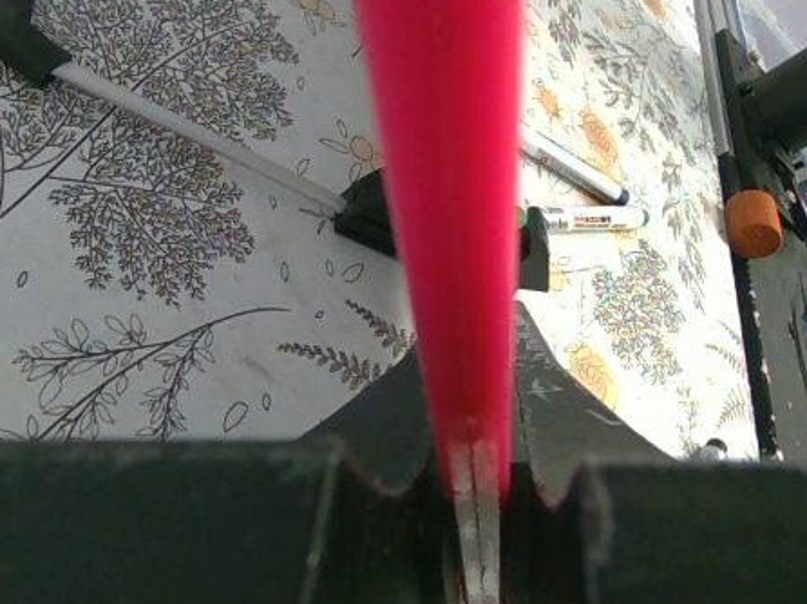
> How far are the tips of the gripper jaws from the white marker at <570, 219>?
about 178 mm
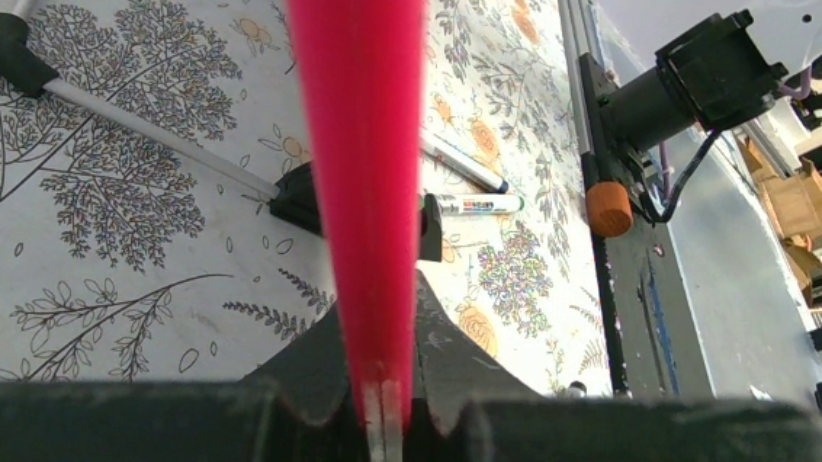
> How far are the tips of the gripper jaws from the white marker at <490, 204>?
about 202 mm
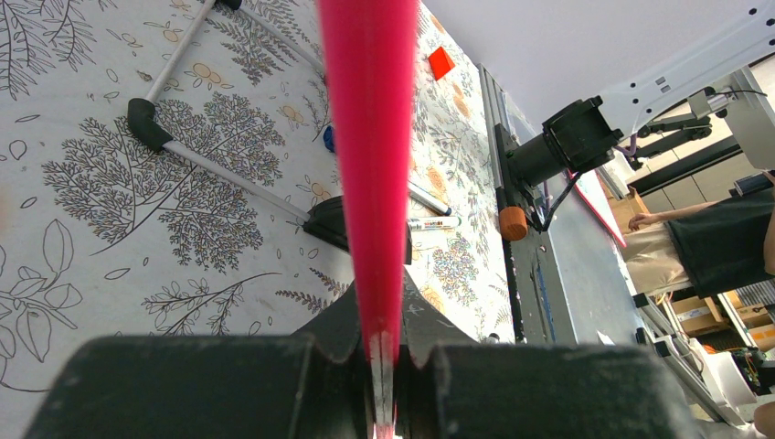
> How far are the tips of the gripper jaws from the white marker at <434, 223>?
about 196 mm
